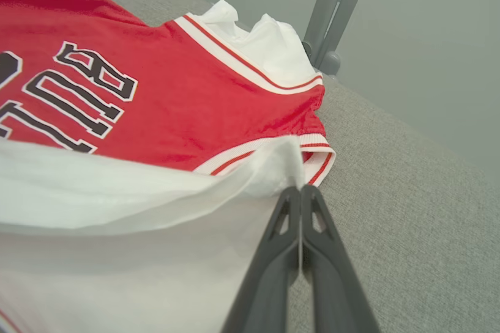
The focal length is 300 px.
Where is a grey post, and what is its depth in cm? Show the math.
Pixel: (335, 7)
Endpoints: (316, 0), (352, 12)
Size in the image = sqrt((352 - 316)^2 + (12 - 0)^2) = 38 px
Real size: about 7.4 cm
Depth = focal length * real size / size in the image = 300 * 7.4 / 38 = 58.4 cm
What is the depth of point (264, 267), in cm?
6.9
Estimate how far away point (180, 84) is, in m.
0.24
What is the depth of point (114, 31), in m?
0.24
